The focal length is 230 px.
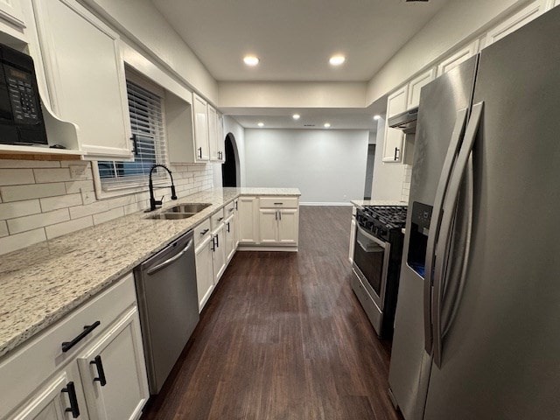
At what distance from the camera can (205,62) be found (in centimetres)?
296

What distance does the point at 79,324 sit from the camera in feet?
2.60

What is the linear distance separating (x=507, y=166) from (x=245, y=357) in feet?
5.89

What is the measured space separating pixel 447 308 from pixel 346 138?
23.1 ft

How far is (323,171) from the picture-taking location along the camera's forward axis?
7.48 metres

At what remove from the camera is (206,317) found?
209 centimetres

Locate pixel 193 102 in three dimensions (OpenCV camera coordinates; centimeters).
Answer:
(-104, -129, 278)

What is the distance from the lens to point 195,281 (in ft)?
5.89

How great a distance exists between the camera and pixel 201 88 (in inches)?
116

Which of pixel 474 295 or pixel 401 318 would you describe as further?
pixel 401 318

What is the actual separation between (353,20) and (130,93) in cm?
215

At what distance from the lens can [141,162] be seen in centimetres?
228

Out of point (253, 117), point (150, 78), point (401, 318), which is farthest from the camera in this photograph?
point (253, 117)

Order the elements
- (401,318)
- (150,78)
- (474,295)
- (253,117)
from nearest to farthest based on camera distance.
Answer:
(474,295) → (401,318) → (150,78) → (253,117)

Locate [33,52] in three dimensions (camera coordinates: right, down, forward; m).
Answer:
(-1.06, -0.68, 0.99)

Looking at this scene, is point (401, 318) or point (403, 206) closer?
point (401, 318)

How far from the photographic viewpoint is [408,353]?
1138mm

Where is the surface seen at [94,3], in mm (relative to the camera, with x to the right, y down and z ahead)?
(-1073, -1190, 1329)

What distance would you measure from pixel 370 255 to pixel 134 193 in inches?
84.9

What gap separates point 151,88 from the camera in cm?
243

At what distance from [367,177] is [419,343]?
9.16 meters

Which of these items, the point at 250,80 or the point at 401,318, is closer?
the point at 401,318

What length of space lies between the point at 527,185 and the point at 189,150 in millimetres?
2811
